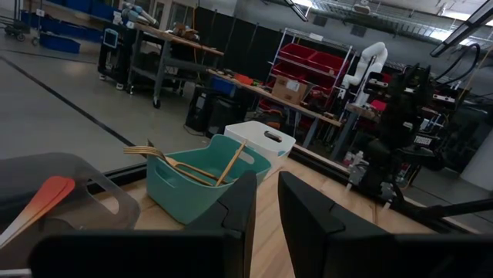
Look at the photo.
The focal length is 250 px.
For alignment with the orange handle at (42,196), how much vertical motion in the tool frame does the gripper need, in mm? 85mm down.
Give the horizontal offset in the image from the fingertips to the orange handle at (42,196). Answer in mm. 223mm left.
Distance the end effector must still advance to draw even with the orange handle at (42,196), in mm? Roughly 123mm.
